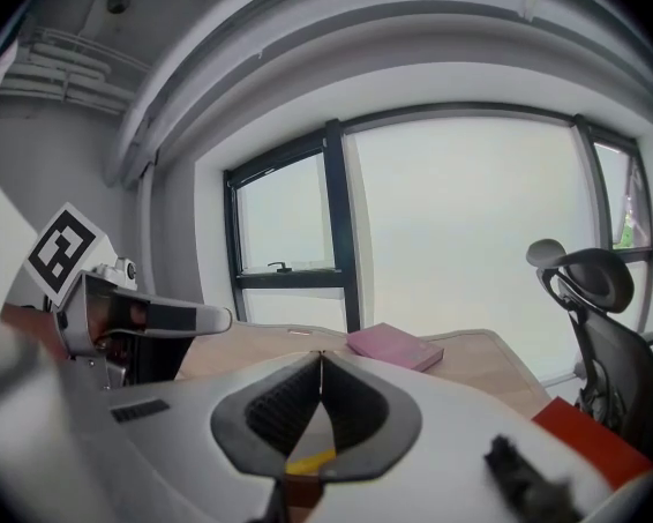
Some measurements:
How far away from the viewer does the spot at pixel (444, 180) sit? Somewhere near 76cm.
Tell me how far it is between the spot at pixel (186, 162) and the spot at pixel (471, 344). approx 192cm
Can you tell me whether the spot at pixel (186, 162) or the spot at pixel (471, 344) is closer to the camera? The spot at pixel (471, 344) is in front.
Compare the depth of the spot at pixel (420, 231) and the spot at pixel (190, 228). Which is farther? Looks like the spot at pixel (190, 228).
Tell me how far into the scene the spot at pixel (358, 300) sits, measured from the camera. Depth: 89cm.
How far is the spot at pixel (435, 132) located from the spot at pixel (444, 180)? Straight line: 29cm.
